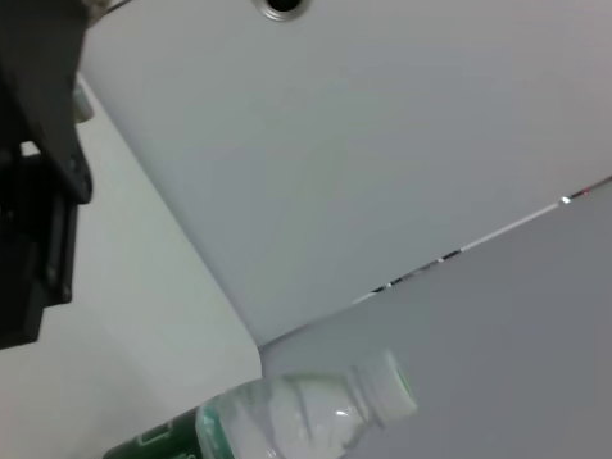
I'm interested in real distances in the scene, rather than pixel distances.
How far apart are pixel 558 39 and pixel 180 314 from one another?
45.4 centimetres

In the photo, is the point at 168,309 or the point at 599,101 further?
the point at 599,101

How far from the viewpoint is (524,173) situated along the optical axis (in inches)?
32.88

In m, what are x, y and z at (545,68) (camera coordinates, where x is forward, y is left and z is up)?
(0.789, -0.238, 0.161)

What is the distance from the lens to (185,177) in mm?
811

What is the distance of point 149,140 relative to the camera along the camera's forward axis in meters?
0.792

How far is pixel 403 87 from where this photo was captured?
786 millimetres

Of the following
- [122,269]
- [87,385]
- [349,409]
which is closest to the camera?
[349,409]

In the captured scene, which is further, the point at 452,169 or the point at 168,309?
the point at 452,169

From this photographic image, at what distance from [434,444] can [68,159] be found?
50.2 cm

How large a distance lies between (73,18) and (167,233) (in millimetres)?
518

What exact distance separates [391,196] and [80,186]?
24.47 inches

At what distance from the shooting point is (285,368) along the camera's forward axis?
0.846m

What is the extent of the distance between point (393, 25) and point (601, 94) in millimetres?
226

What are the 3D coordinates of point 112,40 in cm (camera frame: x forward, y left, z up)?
(75.1, 18.9, 18.4)

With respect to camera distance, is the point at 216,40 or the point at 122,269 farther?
the point at 216,40

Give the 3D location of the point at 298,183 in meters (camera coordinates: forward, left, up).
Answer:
(0.821, 0.008, 0.048)

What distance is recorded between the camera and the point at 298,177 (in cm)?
81.9

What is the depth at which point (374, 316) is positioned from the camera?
0.846 meters

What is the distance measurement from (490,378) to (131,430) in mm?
332

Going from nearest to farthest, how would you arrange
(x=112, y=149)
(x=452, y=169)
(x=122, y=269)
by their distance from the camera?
(x=122, y=269) < (x=112, y=149) < (x=452, y=169)

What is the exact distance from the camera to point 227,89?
2.545 feet

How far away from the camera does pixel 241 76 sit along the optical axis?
0.771 meters
